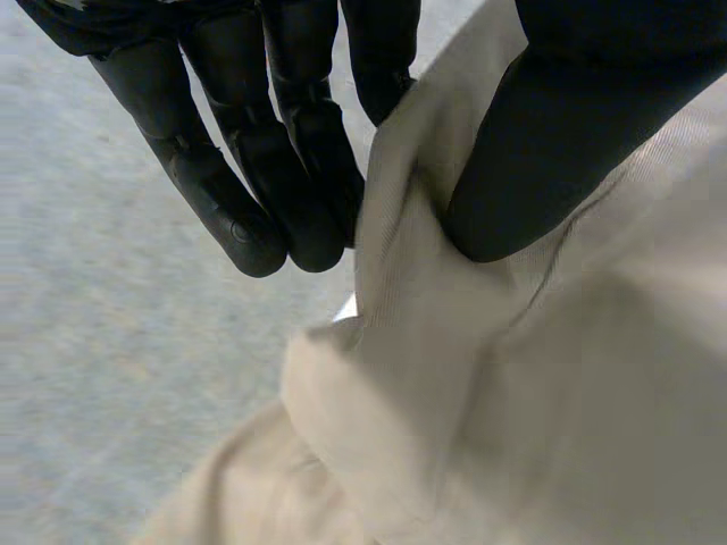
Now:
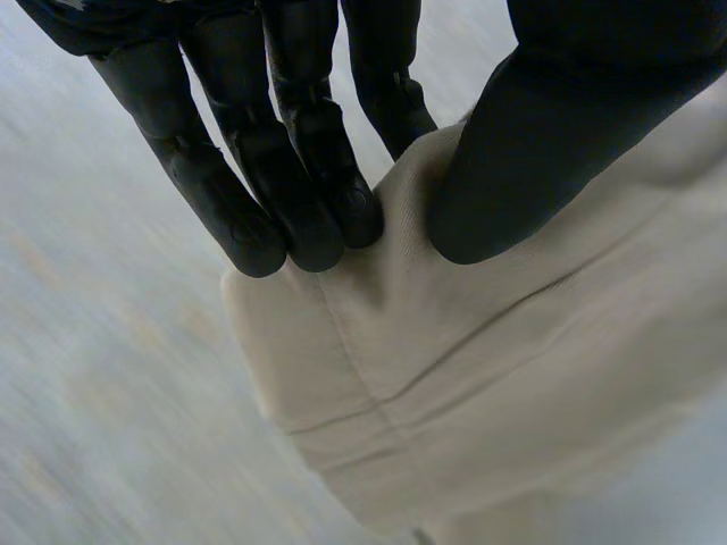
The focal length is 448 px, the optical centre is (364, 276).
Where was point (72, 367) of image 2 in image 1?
out of view
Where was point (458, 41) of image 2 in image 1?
out of view
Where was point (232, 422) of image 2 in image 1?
[29, 280]
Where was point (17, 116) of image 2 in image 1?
out of view
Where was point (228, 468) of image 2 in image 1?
[42, 331]
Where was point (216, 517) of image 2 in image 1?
[44, 384]
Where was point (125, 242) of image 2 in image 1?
out of view
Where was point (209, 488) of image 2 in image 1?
[25, 357]
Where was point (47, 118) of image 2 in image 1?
out of view
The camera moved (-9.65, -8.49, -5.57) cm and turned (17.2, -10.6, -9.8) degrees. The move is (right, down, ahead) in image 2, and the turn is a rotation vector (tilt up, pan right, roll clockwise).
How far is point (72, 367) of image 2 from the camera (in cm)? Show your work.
In image 1: out of view, so can't triangulate
Depth by eye ≈ 52.3 cm
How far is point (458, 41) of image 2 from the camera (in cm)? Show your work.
In image 1: out of view, so can't triangulate
Depth by eye ≈ 65.3 cm
